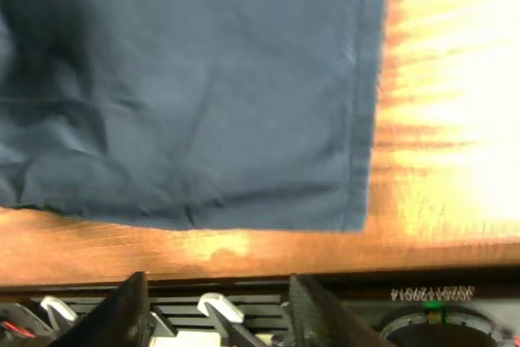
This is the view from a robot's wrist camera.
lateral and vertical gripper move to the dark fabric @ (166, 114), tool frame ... 3.6 cm to the left / 2.6 cm up
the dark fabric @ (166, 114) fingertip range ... 11.9 cm
